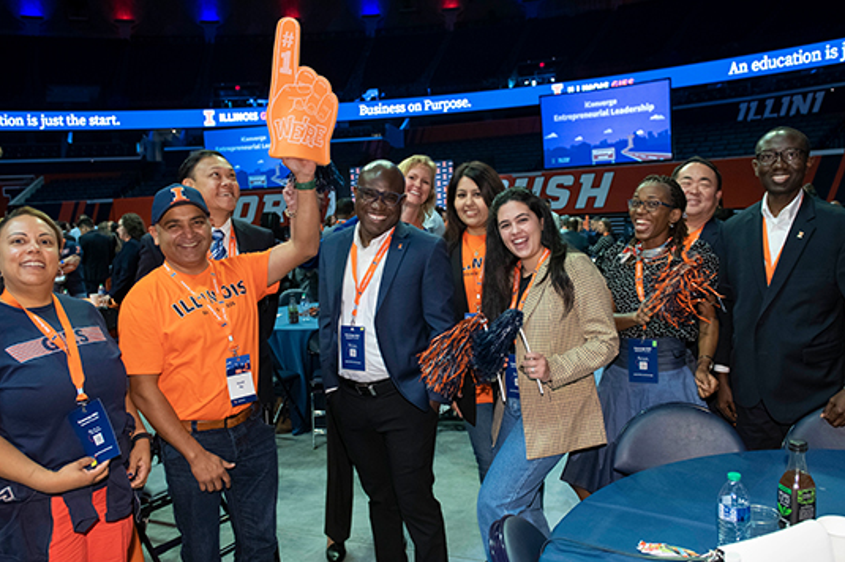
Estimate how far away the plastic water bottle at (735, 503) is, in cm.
158.8
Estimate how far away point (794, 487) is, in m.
1.555
